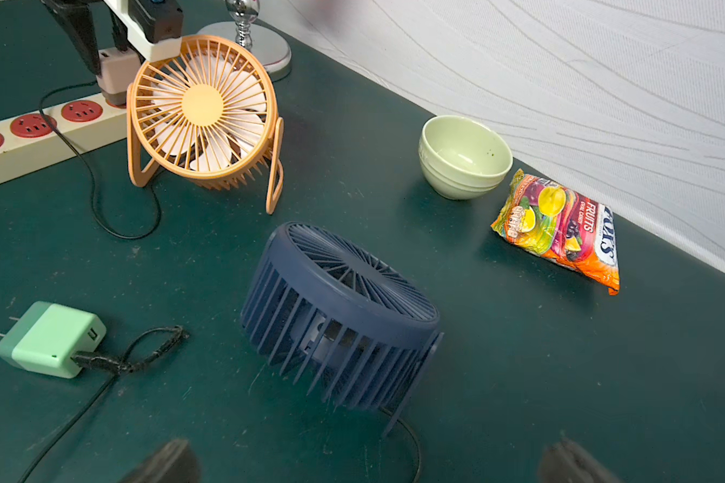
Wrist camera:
> If this photo were mirrored left-to-right, would the mint-green adapter then appear to the right of the orange desk fan?
Yes
> Answer false or true: the mint-green adapter would be the longer one if set beside the pale green ceramic bowl located at (464, 154).
False
> If this photo were flipped top-to-bottom, would the mint-green adapter appear to the left or right of the orange desk fan?
Left
> If a level laser beam moves upward across the image from its bottom, which of the orange desk fan or the mint-green adapter does it cross first?
The mint-green adapter
> If your backpack had only a little room left, which would be harder to squeeze in: the pale green ceramic bowl located at (464, 154) or the mint-green adapter?
The pale green ceramic bowl
